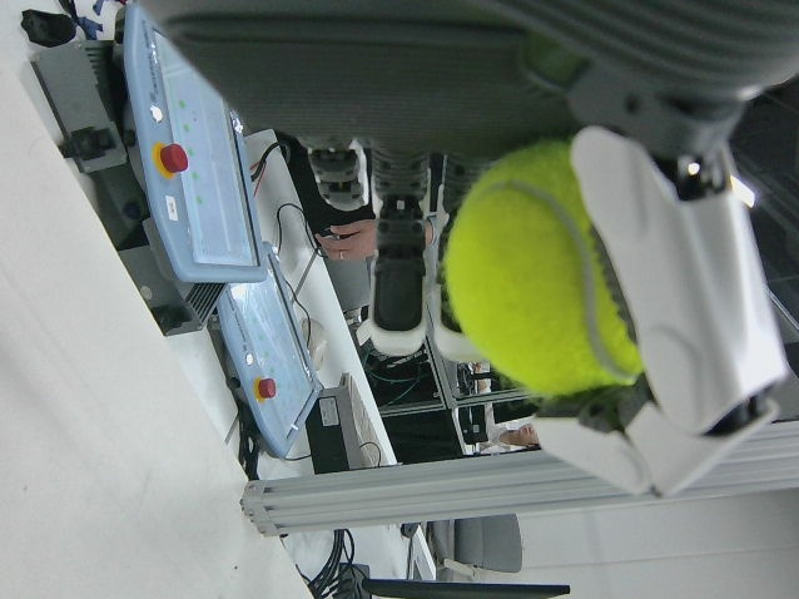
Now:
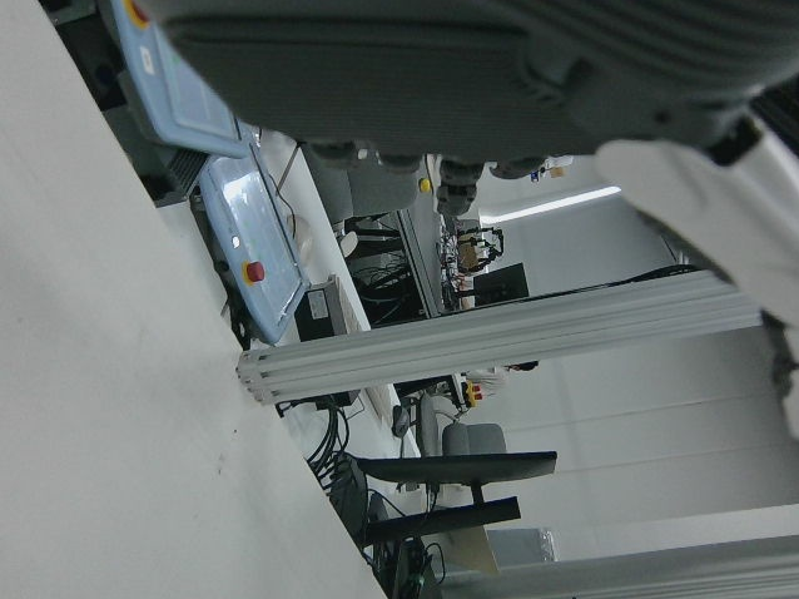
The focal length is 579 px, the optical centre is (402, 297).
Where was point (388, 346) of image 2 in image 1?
[393, 486]
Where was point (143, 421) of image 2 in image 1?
[141, 575]
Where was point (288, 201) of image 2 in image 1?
[304, 305]
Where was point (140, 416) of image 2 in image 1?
[139, 570]
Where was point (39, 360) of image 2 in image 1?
[41, 527]
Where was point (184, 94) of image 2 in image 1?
[206, 231]
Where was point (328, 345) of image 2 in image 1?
[333, 480]
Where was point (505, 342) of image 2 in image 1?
[512, 488]
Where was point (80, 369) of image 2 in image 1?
[82, 529]
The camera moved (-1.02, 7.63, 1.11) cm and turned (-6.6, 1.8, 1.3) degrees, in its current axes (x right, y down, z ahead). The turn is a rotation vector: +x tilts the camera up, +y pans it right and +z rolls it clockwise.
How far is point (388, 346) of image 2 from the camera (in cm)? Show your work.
Same point in image 1: (393, 486)
Lens distortion: small
Corrected for the turn = (393, 486) rotated by (6.6, -1.8, -1.3) degrees = (379, 415)
Disparity in y = 415 - 346 = 69 px
Pixels from centre = 415 - 297 = 118 px
Depth = (focal length * move down - pixels from centre * move ahead) / disparity = (579 * 7.63 - 118 * 1.11) / 69 = (4417.77 - 130.98) / 69 = 4286.79 / 69 = 62.1 cm
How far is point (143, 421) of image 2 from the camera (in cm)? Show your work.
Same point in image 1: (141, 575)
Lens distortion: small
Corrected for the turn = (141, 575) rotated by (6.6, -1.8, -1.3) degrees = (137, 506)
Disparity in y = 506 - 421 = 85 px
Pixels from centre = 506 - 297 = 209 px
Depth = (focal length * move down - pixels from centre * move ahead) / disparity = (579 * 7.63 - 209 * 1.11) / 85 = (4417.77 - 231.99) / 85 = 4185.78 / 85 = 49.2 cm
